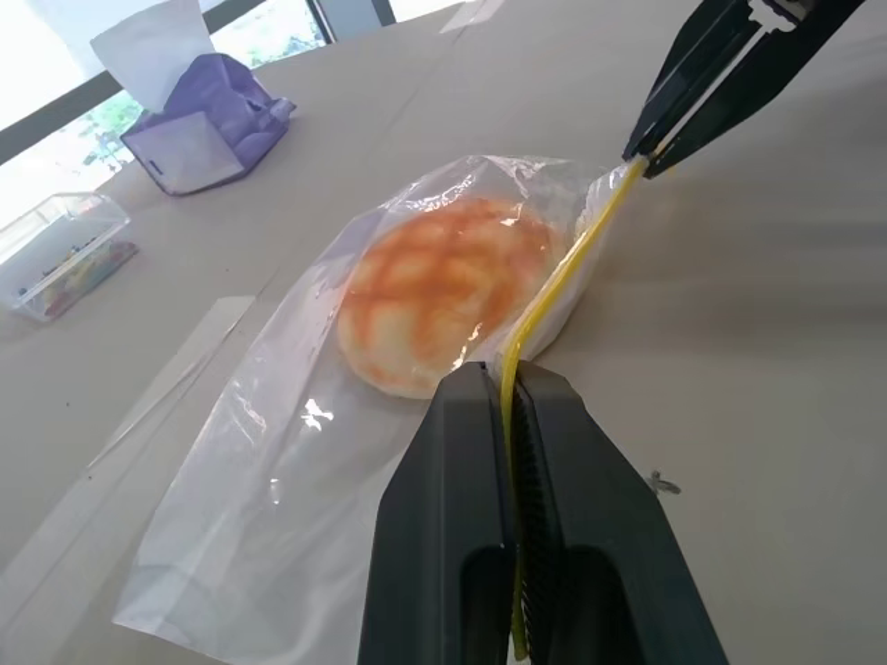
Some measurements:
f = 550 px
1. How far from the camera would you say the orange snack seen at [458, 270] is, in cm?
around 18.9 centimeters
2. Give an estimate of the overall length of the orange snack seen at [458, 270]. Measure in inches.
around 3.6 inches
